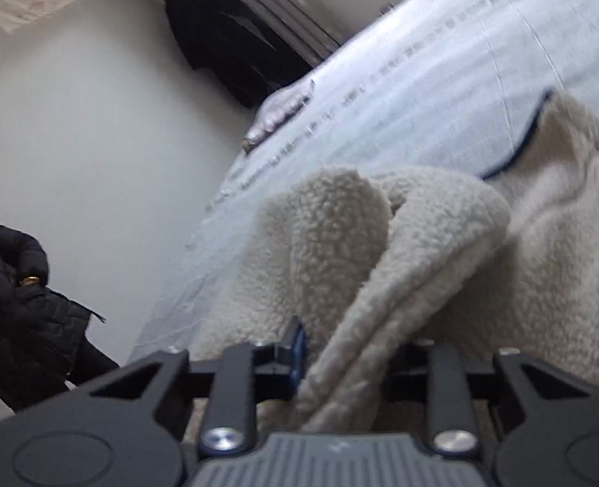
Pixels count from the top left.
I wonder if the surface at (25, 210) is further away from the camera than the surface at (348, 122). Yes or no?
Yes.
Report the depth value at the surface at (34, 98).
About 1.49 m.
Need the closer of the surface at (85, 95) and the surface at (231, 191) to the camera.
The surface at (231, 191).
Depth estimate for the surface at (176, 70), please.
About 2.15 m.
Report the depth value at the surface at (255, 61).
About 2.20 m.
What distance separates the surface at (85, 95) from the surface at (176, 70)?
About 0.64 m.
